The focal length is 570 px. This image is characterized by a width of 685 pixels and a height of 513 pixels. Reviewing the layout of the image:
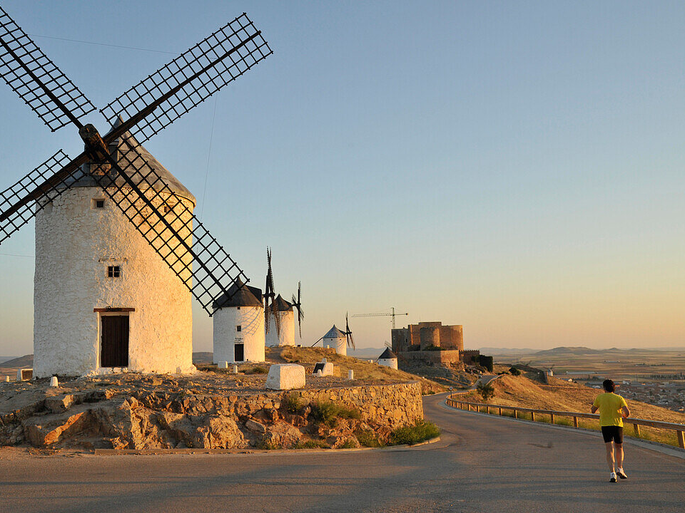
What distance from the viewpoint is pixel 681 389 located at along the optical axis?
7466 cm

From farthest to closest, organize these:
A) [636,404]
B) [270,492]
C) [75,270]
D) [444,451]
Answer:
[636,404] → [75,270] → [444,451] → [270,492]

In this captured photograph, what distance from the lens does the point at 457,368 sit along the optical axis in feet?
223

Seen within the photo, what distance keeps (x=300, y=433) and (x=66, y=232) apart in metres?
9.40

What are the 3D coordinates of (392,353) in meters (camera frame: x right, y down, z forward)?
(5.19, 10.17, 60.30)

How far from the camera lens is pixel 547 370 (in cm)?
7315

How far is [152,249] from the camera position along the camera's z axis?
57.1 feet

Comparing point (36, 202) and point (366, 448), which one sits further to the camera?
point (36, 202)

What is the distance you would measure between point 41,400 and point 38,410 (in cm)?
23

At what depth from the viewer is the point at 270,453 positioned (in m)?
11.3

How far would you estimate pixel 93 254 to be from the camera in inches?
655

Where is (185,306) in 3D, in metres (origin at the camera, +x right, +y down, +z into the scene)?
(-5.05, 1.60, 18.34)

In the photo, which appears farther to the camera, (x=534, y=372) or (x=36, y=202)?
(x=534, y=372)

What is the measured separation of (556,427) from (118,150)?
16.2 m

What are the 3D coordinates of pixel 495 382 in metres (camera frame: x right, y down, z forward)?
(13.82, 11.40, 52.14)

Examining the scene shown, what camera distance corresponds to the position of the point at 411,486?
8.02 m

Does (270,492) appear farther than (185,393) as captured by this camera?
No

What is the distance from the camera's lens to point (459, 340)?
75.6 metres

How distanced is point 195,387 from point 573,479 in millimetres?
9000

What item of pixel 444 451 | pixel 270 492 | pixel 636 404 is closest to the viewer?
pixel 270 492

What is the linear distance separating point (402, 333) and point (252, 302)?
4409 cm

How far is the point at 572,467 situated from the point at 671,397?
6066 centimetres

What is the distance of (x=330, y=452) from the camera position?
11.6 metres
